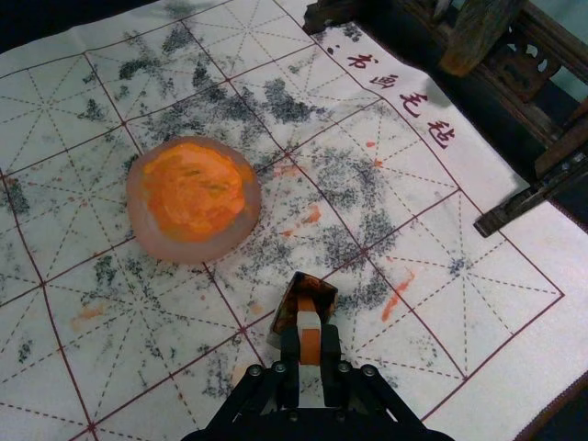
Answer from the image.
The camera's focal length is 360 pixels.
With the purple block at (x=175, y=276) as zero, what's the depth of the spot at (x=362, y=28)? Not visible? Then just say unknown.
unknown
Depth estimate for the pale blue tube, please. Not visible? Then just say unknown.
unknown
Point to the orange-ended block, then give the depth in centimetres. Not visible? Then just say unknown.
(x=310, y=349), 14.8 centimetres
